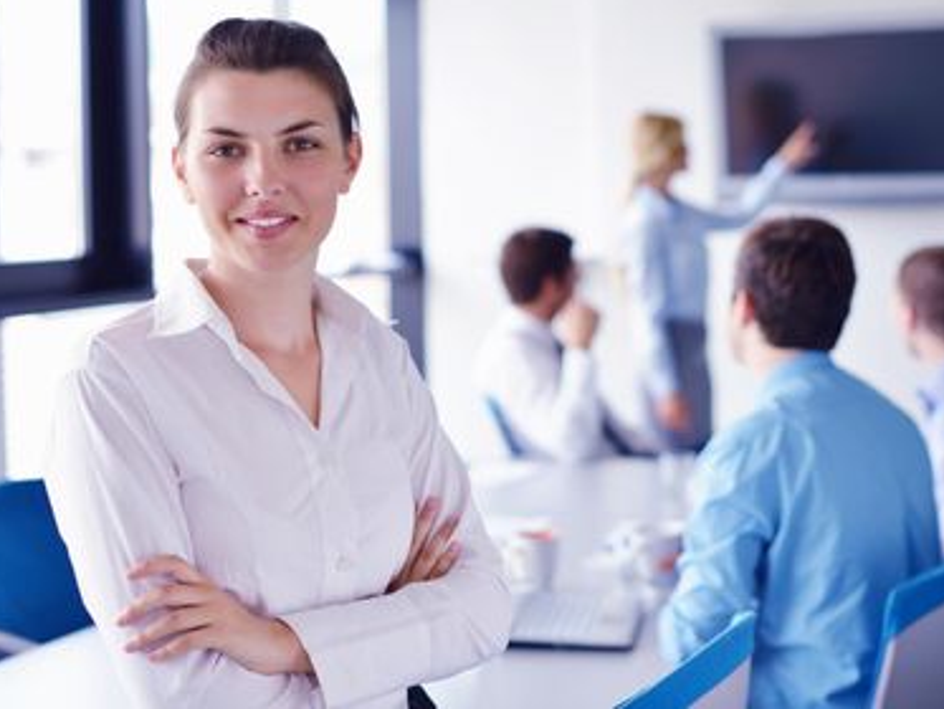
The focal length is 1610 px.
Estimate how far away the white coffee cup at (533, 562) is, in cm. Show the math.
Endpoints: (529, 527), (529, 591)
Physical size ≈ 11.4 cm
Apparent size = 591 - 527 = 64 px
Depth = focal length · physical size / apparent size = 1610 · 11.4 / 64 = 286.8 cm
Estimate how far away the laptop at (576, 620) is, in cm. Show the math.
Endpoints: (514, 616), (643, 621)
Physical size ≈ 21.1 cm
Apparent size = √((643 - 514)² + (621 - 616)²) = 129 px
Depth = focal length · physical size / apparent size = 1610 · 21.1 / 129 = 263.3 cm
